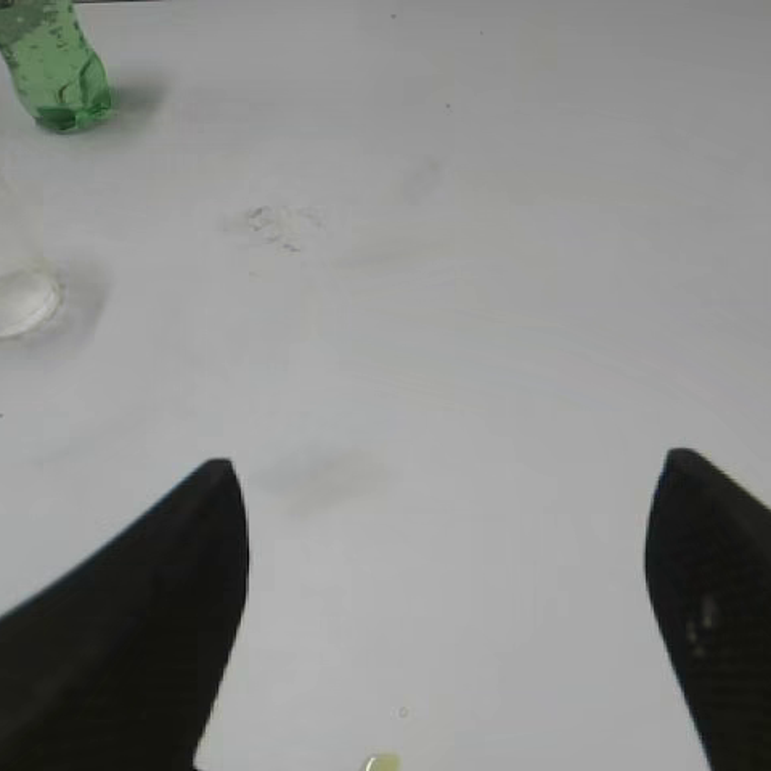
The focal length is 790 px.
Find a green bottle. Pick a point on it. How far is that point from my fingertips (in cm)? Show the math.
Where the fingertips would meet: at (450, 521), depth: about 12.1 cm
Green bottle: at (60, 79), depth: about 53.1 cm
Ahead = object depth - fingertip depth = 53.1 - 12.1 = 41.0 cm
Right of the fingertips: about -26.4 cm
Down from the fingertips: about -21.0 cm
Straight-line distance = sqrt(ahead^2 + right^2 + down^2) = sqrt(41.0^2 + (-26.4)^2 + (-21.0)^2) = 53.1 cm
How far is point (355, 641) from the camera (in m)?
0.328
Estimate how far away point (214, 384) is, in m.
0.412
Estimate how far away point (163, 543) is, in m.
0.091
